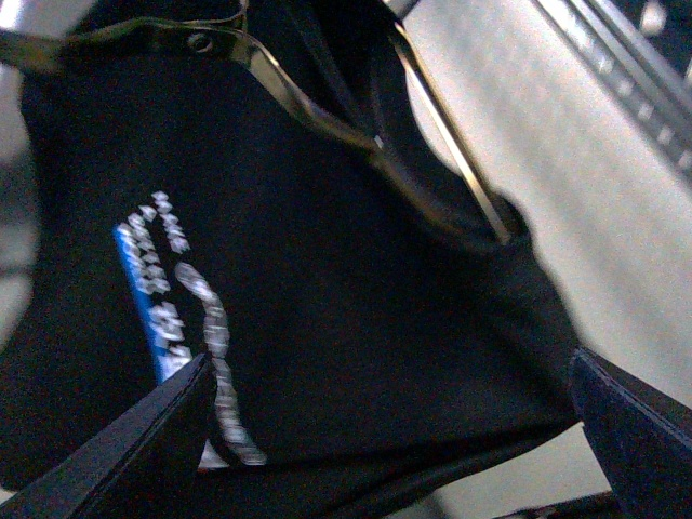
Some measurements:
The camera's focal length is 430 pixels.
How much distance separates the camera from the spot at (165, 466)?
3.1 inches
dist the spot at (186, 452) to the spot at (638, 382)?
3.6 inches
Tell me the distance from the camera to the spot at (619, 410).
3.3 inches
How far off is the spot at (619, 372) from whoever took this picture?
3.5 inches
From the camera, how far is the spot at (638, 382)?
3.4 inches
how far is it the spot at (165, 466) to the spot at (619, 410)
3.4 inches
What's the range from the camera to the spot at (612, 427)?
3.4 inches
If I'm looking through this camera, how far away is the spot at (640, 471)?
3.1 inches
